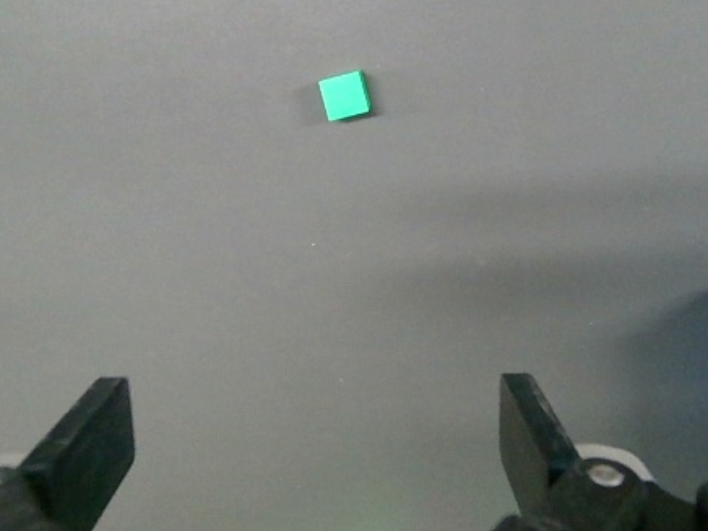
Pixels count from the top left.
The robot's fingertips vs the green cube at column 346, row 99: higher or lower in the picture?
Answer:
In the picture, the robot's fingertips appear lower than the green cube at column 346, row 99.
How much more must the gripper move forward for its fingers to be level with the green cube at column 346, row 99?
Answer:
Around 0.382 metres to go.
